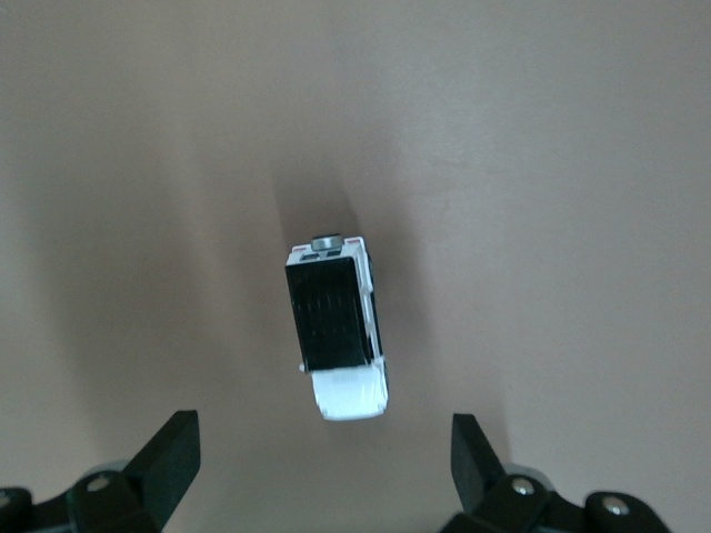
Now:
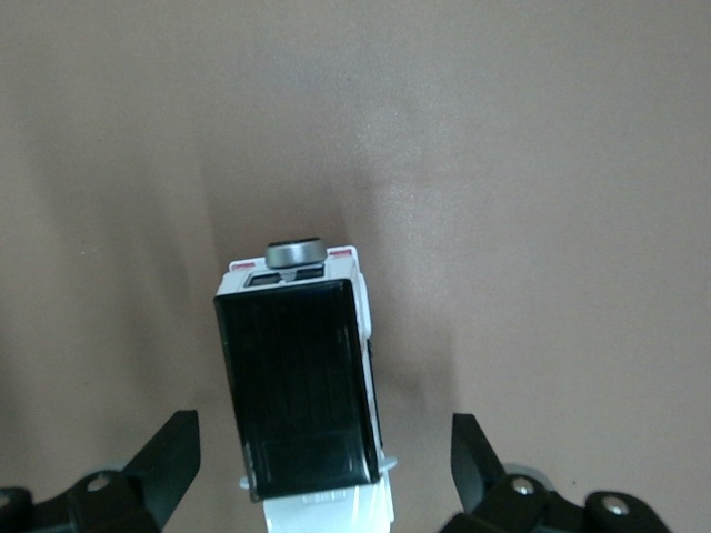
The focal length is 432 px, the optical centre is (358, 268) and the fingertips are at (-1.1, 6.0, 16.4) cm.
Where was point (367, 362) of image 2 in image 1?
[368, 303]
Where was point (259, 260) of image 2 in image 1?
[308, 246]
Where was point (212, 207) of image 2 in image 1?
[282, 212]
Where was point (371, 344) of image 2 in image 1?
[374, 295]
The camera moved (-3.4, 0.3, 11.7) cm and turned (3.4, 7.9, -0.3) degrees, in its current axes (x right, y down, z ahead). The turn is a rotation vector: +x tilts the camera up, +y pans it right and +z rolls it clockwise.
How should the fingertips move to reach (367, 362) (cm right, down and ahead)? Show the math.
In image 1: (368, 303)
Lens distortion: small
With the camera's turn undone = (368, 303) rotated by (-3.4, -7.9, 0.3) degrees = (308, 329)
Parallax in x = 308 - 367 = -59 px
Pixels from centre = 308 - 358 = -50 px
Depth = (focal length × move right - pixels from centre × move ahead) / parallax = (432 × (-3.4) - (-50) × 11.7) / (-59) = (-1468.8 - (-585)) / (-59) = -883.8 / (-59) = 15.0 cm
Right of the camera = (x - centre x) × depth / focal length = (367 - 358) × 15.0 / 432 = 0.3 cm
Down from the camera = (y - centre y) × depth / focal length = (362 - 268) × 15.0 / 432 = 3.3 cm
Offset = (right, down, depth) - fingertips = (0.3, 3.3, 15.0) - (-1.1, 6.0, 16.4) = (1.4, -2.7, -1.4) cm
Between the fingers? no
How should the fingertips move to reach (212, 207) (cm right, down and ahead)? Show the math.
In image 1: (282, 212)
Lens distortion: small
With the camera's turn undone = (282, 212) rotated by (-3.4, -7.9, 0.3) degrees = (220, 236)
Parallax in y = 236 - 207 = 29 px
Pixels from centre = 236 - 268 = -32 px
Depth = (focal length × move down - pixels from centre × move ahead) / parallax = (432 × 0.3 - (-32) × 11.7) / 29 = (129.6 - (-374.4)) / 29 = 504 / 29 = 17.4 cm
Right of the camera = (x - centre x) × depth / focal length = (212 - 358) × 17.4 / 432 = -5.9 cm
Down from the camera = (y - centre y) × depth / focal length = (207 - 268) × 17.4 / 432 = -2.5 cm
Offset = (right, down, depth) - fingertips = (-5.9, -2.5, 17.4) - (-1.1, 6.0, 16.4) = (-4.8, -8.5, 1.0) cm
Between the fingers? no
